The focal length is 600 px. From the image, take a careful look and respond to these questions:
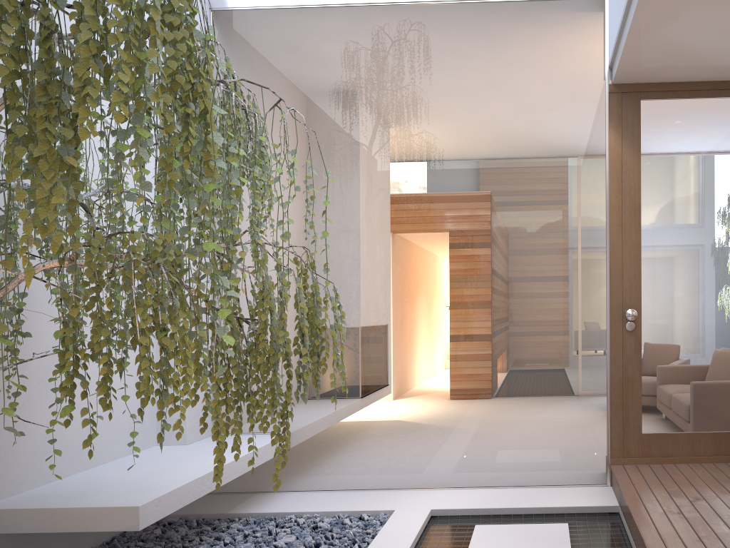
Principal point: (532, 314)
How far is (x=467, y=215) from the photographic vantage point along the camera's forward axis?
3897 mm

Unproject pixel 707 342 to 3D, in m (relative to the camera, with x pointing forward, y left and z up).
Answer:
(3.88, -1.13, -0.18)

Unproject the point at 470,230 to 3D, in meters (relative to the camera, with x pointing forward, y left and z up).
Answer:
(3.90, 0.42, 0.54)

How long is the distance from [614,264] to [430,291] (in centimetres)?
120

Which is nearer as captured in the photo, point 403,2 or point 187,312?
point 187,312

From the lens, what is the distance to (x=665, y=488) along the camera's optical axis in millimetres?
3361

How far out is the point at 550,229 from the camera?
3.89 m

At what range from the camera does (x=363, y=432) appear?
392 cm

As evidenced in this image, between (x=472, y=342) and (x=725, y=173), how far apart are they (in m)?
1.96

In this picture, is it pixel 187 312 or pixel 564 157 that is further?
pixel 564 157

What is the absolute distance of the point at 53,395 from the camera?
287cm

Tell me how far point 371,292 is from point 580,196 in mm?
1484

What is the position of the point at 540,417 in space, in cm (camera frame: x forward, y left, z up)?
(390, -6, -67)

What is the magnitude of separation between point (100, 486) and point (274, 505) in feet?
3.44

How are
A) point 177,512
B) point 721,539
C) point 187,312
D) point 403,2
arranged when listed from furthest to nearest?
point 403,2
point 177,512
point 721,539
point 187,312

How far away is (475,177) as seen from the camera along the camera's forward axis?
3.90 metres

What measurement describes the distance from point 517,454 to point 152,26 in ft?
10.6

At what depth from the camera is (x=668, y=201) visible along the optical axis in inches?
153

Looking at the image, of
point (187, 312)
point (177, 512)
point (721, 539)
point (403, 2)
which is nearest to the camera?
point (187, 312)

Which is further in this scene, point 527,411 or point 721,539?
point 527,411

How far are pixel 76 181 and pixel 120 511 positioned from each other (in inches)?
71.2

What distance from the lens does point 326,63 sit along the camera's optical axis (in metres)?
3.90

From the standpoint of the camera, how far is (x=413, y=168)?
153 inches
